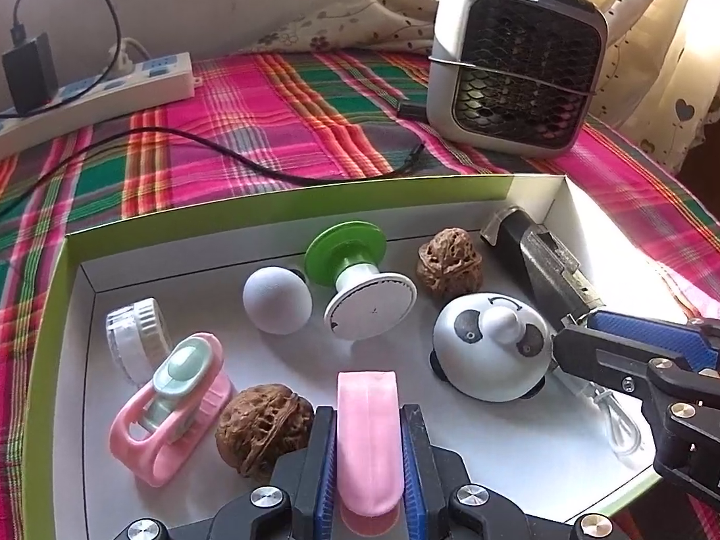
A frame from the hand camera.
> From the camera's view, would pushing the pink-and-mint clip on its right side make it slide toward the green-and-white spool?
No
> Pushing the power strip from its left side in the image, would it travel toward the edge or the middle of the photo?
The middle
> If this image were mirrored left-to-right, would the green-and-white spool then be to the left or right of the heater?
Right
> In a mirrored copy of the camera image, which side of the pink-and-mint clip would the heater appear on: left or right?
Left
> Turn the picture a full 360 degrees. Is the walnut now to the right or left of the power strip?
Right
> Subtracting the camera distance of the heater from that of the pink-and-mint clip, is the result negative or positive?
Negative
